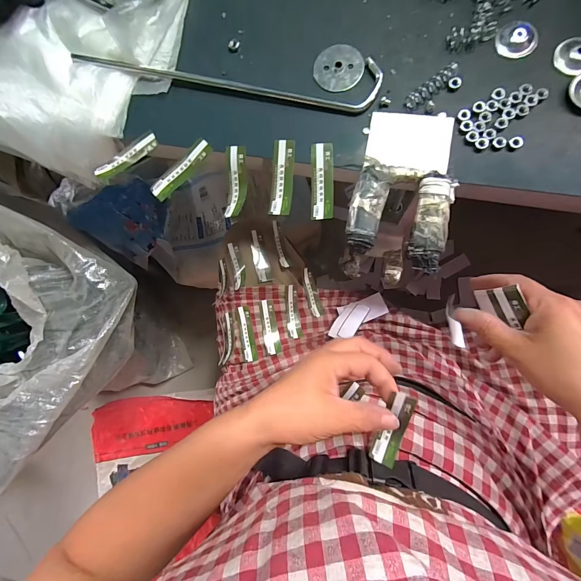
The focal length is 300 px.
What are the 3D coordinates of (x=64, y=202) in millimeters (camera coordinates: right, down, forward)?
(-474, -184, 630)

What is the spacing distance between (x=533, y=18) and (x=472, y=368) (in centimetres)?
38.0

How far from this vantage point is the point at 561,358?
0.680ft

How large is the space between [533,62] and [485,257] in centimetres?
78.2

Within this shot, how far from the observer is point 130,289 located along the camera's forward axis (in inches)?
18.76

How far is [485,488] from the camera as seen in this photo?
0.261 metres

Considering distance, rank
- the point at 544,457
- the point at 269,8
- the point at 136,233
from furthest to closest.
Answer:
the point at 136,233 > the point at 544,457 > the point at 269,8

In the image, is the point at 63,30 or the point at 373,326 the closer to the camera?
the point at 63,30

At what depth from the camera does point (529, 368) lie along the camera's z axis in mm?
222

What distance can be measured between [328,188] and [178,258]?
57.4 centimetres

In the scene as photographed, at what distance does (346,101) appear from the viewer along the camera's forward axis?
0.286 m

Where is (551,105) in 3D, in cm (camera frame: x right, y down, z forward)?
(22.5, -15.9, 25.8)

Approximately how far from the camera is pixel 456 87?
0.270 metres

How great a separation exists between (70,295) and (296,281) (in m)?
0.339

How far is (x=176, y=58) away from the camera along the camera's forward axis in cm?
31.5

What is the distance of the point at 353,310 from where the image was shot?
457 millimetres

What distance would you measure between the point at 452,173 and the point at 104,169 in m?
0.345

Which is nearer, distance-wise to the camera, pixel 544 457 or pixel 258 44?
pixel 258 44

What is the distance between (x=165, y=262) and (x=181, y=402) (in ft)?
1.331

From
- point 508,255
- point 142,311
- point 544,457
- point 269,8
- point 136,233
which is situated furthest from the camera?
point 508,255

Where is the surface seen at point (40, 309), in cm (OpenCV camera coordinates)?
(-36.3, 2.7, 43.6)

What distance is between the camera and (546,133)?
0.844ft

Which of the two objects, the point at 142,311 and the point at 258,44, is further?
the point at 142,311
